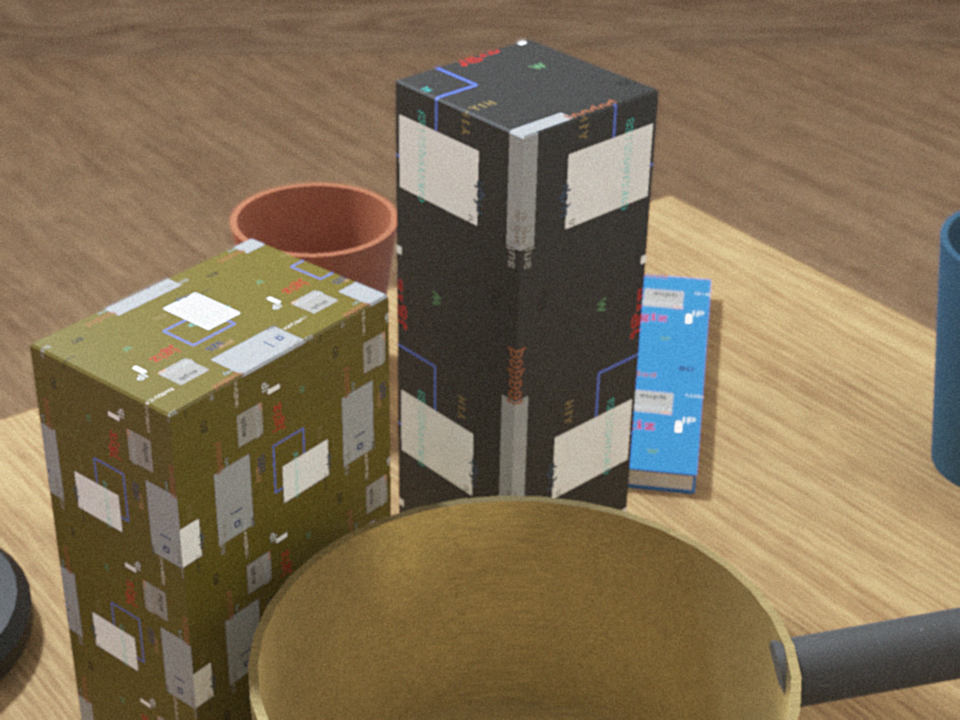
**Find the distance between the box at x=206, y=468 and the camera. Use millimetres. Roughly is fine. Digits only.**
525

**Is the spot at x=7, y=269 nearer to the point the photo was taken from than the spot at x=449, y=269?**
no

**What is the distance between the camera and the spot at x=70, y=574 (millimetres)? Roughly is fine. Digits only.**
581

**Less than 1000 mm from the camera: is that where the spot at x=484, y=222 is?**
yes

